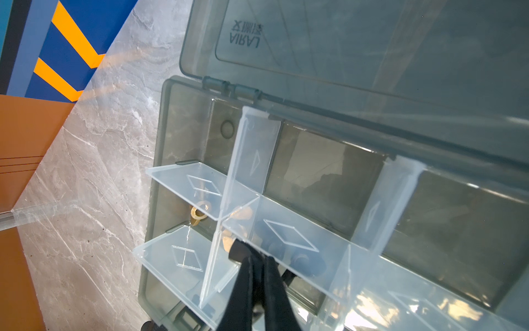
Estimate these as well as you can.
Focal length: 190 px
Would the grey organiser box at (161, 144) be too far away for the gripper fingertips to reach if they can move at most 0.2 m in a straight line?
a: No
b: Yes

a

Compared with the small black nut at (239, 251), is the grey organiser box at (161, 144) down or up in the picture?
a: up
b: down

a

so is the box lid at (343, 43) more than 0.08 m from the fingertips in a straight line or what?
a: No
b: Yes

b

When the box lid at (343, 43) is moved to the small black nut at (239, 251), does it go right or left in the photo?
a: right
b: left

b

